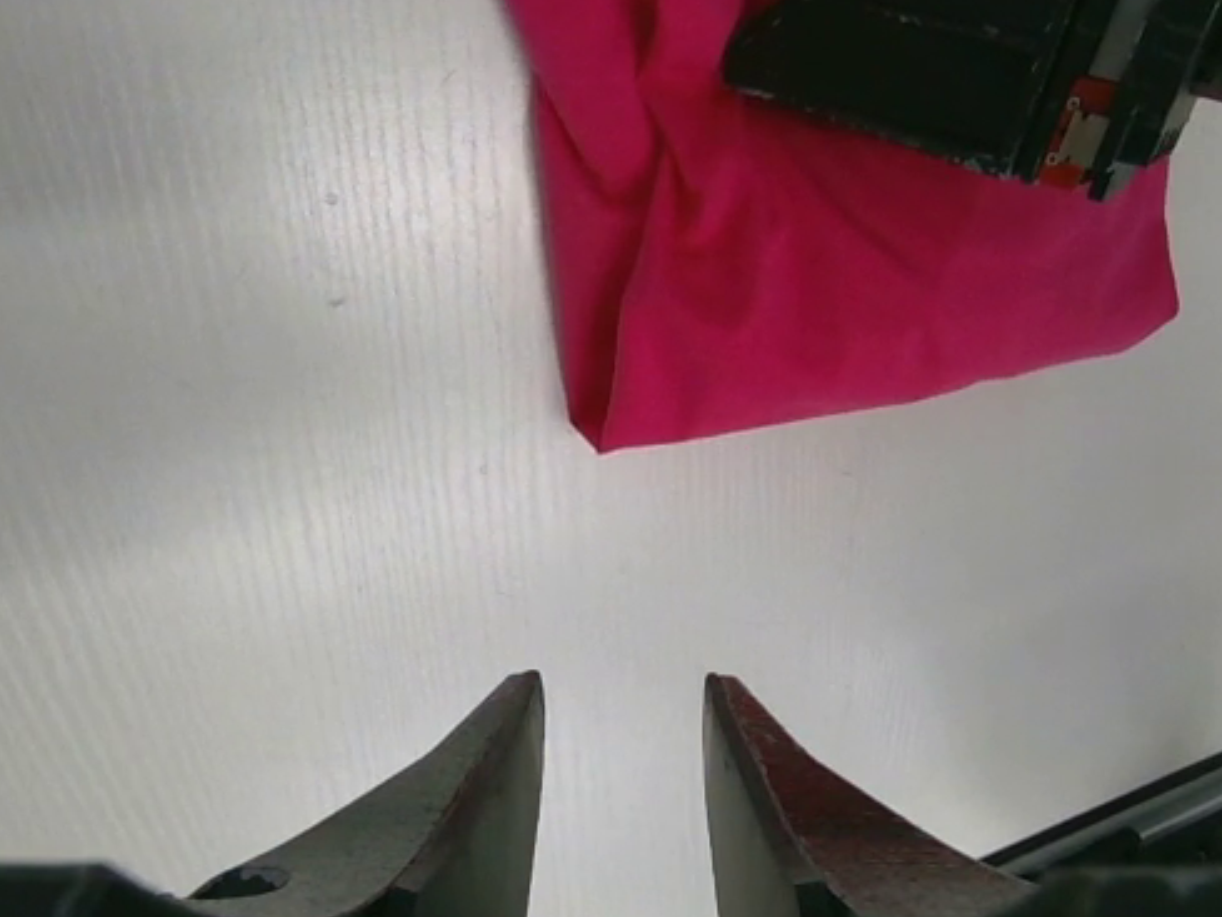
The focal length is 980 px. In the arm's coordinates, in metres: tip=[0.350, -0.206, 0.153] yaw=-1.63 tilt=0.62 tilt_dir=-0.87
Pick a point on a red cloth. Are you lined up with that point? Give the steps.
Red cloth: pixel (765, 266)
Going straight down, the gripper lands at: (385, 436)
Offset right in the image ≈ 0.096 m
Offset up in the image ≈ 0.040 m
Image right, in the arm's axes = (cos(yaw), sin(yaw)) = (cos(-1.63), sin(-1.63)) = (-0.059, -0.998)
Image up, in the arm's axes = (-sin(yaw), cos(yaw)) = (0.998, -0.059)
Move = offset right × image right + offset up × image up = 0.096 × (-0.059, -0.998) + 0.040 × (0.998, -0.059) = (0.034, -0.098) m
Target = tip + move = (0.350, -0.206) + (0.034, -0.098) = (0.384, -0.304) m
Length of the move = √(0.034² + (-0.098)²) = 0.104 m
Lined up (within 0.02 m)? 0.104 ≥ 0.02, so no
